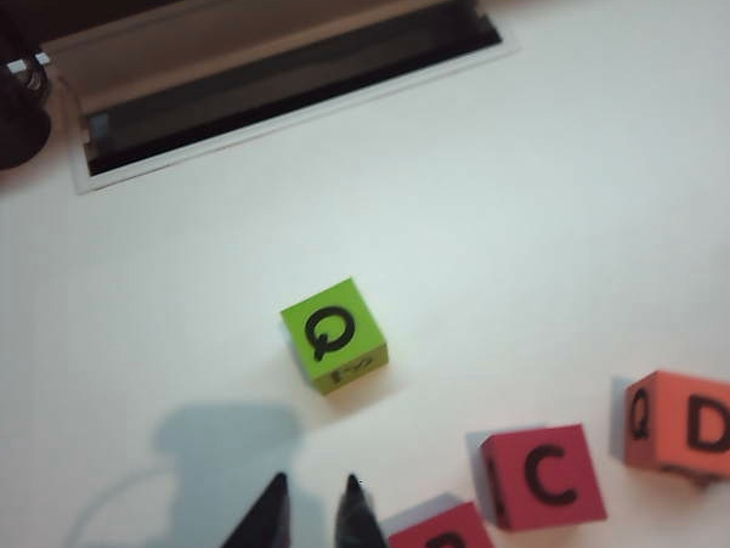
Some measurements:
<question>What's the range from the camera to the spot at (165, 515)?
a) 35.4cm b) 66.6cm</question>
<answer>a</answer>
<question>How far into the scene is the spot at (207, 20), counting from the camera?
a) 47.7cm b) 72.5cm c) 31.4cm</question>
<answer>a</answer>
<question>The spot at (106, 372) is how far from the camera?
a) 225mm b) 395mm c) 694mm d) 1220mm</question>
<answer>b</answer>
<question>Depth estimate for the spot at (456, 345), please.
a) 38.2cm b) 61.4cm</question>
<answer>a</answer>
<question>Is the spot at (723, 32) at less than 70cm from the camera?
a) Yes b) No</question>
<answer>a</answer>
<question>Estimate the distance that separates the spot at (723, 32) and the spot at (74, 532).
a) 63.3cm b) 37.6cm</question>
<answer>a</answer>
